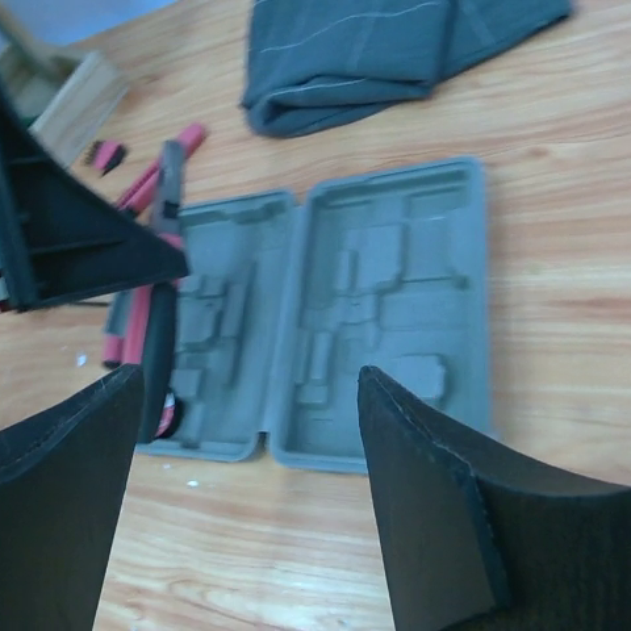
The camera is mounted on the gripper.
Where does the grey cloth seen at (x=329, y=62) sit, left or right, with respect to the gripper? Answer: right
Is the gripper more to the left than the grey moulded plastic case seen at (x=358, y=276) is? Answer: Yes.
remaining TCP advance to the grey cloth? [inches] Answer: 13
